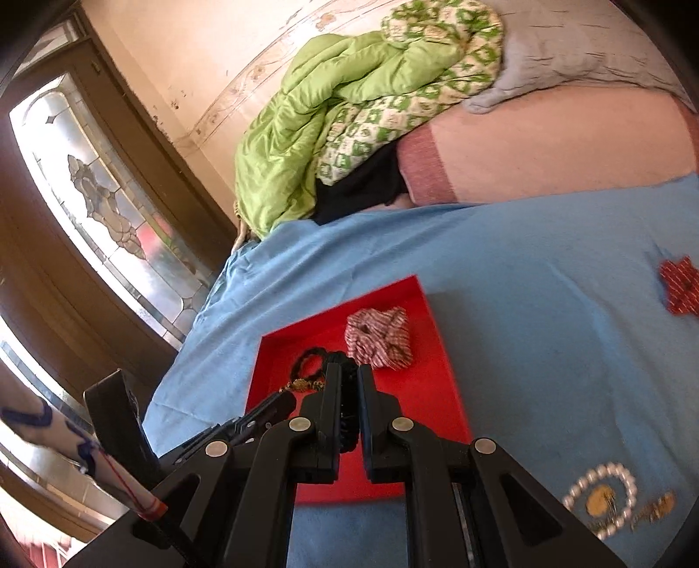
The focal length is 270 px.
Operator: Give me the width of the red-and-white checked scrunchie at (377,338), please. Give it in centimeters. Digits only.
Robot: 7.0
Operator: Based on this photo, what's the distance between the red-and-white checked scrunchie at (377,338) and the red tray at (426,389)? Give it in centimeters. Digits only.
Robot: 7.4
